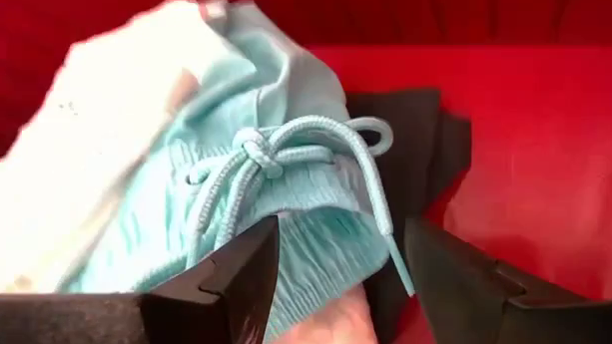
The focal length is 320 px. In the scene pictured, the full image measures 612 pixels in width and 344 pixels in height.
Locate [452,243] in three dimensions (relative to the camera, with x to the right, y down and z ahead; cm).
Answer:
(3.8, 1.9, 8.2)

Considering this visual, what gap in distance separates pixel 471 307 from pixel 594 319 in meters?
0.028

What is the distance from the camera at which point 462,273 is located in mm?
71

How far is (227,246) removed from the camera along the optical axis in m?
0.079

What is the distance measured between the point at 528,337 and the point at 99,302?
0.209ft

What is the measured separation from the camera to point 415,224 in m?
0.098

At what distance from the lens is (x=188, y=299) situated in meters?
0.055

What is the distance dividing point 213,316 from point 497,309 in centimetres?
5.2

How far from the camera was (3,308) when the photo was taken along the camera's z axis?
0.036 m

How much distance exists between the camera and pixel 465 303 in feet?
0.230

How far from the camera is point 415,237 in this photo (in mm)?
95

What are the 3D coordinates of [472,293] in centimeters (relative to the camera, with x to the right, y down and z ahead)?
(3.5, 2.6, 6.7)

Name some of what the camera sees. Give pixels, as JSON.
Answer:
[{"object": "drawstring", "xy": [289, 154]}, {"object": "teal waistband", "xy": [319, 234]}]

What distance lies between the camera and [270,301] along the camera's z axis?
0.092 metres
